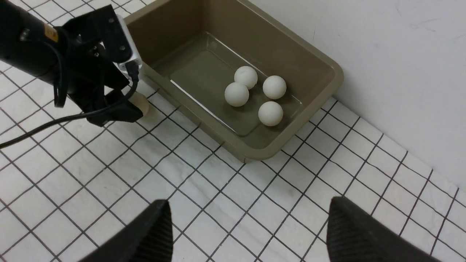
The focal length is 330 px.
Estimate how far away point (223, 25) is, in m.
0.619
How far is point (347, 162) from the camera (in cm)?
58.4
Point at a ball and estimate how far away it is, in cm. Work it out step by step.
Location: (271, 111)
Edge pixels: (258, 113), (283, 113)
Size in pixels = 283 − 258 = 25 px
Actual size ≈ 4.0 cm
Distance from the camera = focal length × actual size / size in pixels = 330 × 4.0 / 25 = 52.8 cm
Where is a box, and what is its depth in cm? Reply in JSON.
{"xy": [201, 37], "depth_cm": 64.2}
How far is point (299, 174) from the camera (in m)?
0.553
